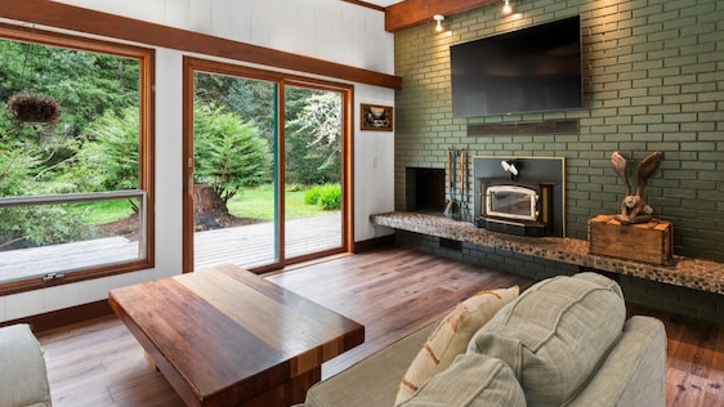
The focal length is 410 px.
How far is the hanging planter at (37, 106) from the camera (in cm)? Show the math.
Edge pixels: (6, 106), (61, 109)
Actual size ≈ 37.2 cm
Size in pixels = √((61 - 6)² + (109 - 106)²) = 55 px
Distance = focal length × actual size / size in pixels = 410 × 37.2 / 55 = 277.3 cm
